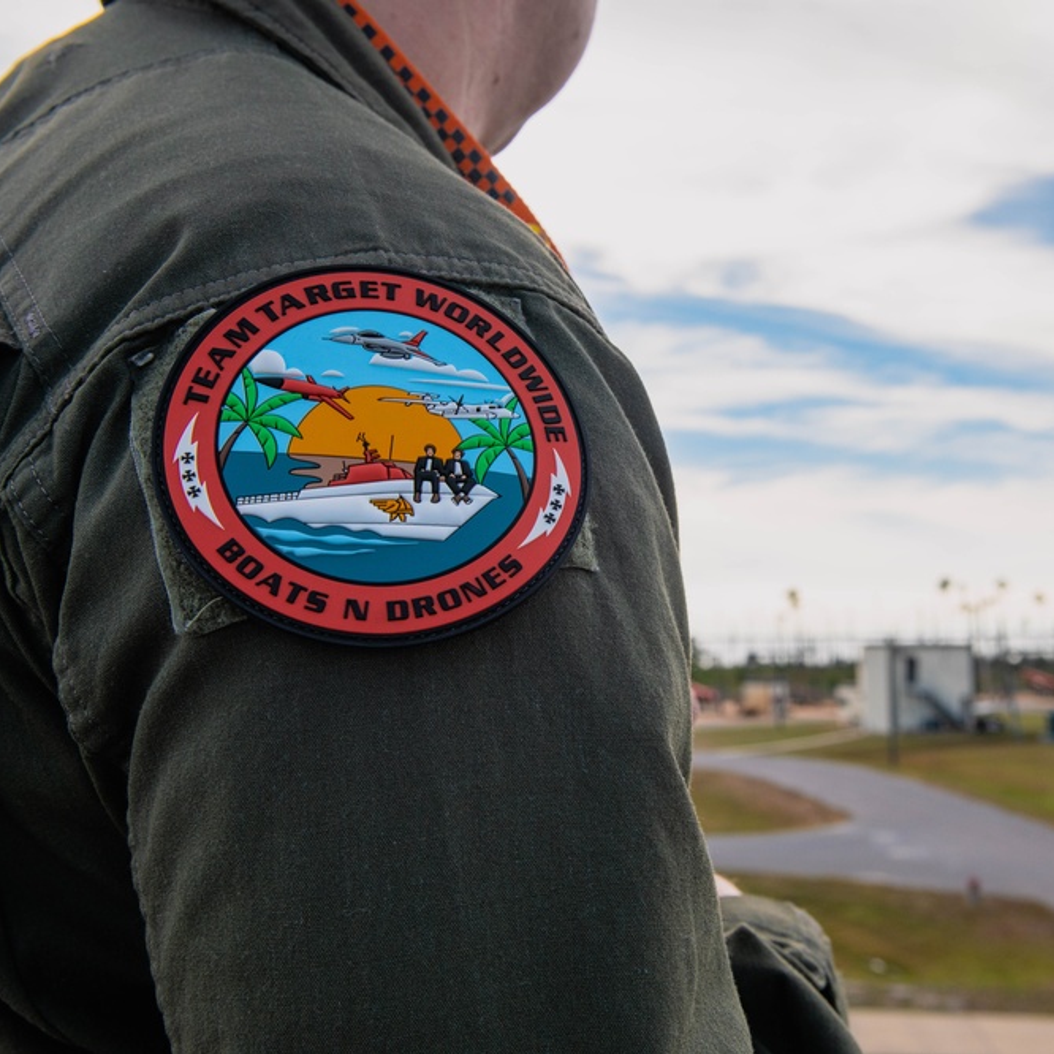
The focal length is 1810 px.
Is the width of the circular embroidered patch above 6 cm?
Yep.
